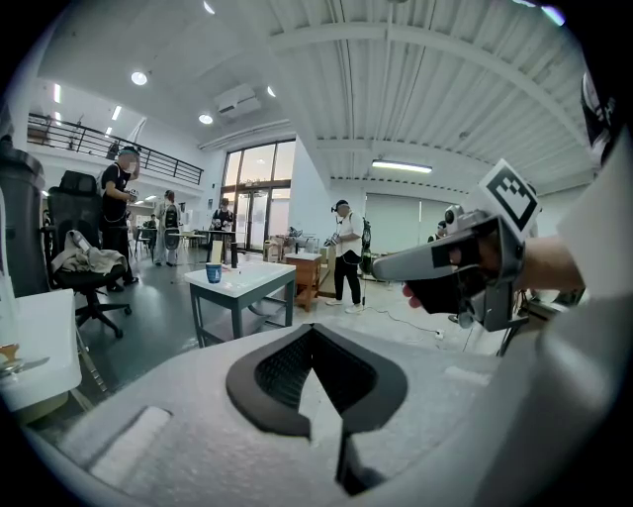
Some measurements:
<question>please estimate depth for the surface at 270,315
Measure in meters.</question>
<answer>Approx. 1.03 m</answer>
<question>distance from camera to the cup at 215,272 in meters?</question>
<answer>Approx. 0.62 m</answer>
<question>Can you tell how far the surface at 419,234 is from the camera in meters?</question>
<answer>Approx. 3.96 m</answer>
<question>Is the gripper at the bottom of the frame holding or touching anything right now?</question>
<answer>No, the black jaws at the bottom aren't holding anything.</answer>
<question>The spot at 216,253 — depth in meters?</question>
<answer>Approx. 0.67 m</answer>
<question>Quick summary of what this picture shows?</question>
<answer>A fisheye view of a bright, high-ceilinged workshop with several people standing around, work tables, an office chair at left, and a hand-held device with a square black-and-white marker at right.</answer>
